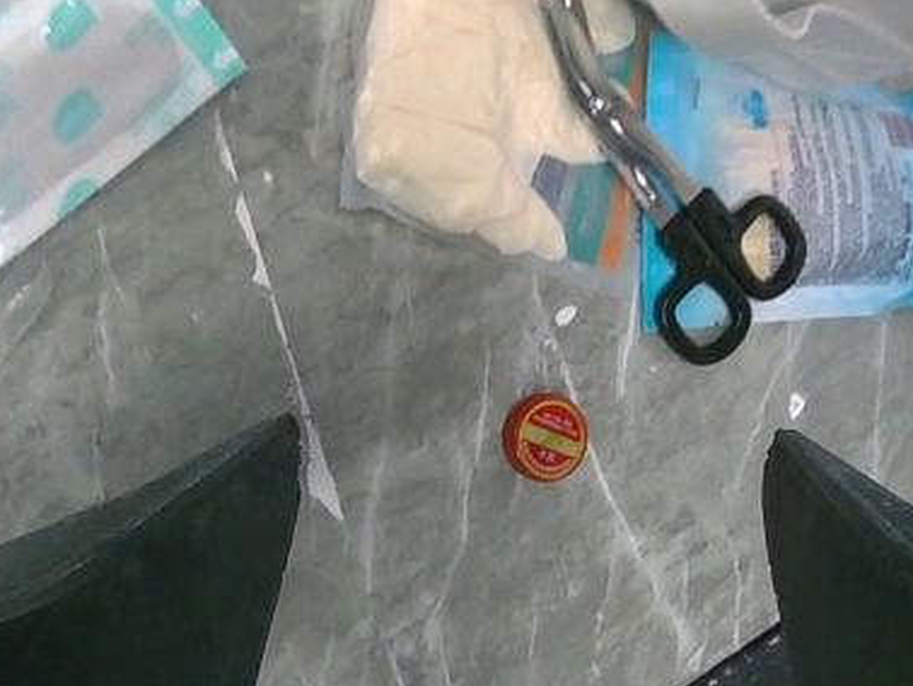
Q: If we only count the gripper's forward direction, how far is the blue-white pouch at (873,170) from the fingertips? Reply in plain English.
A: Estimated 186 millimetres.
Q: Measure the sideways offset of the blue-white pouch at (873,170) from the jaws. Reply in plain English.
A: 116 millimetres to the right, approximately.
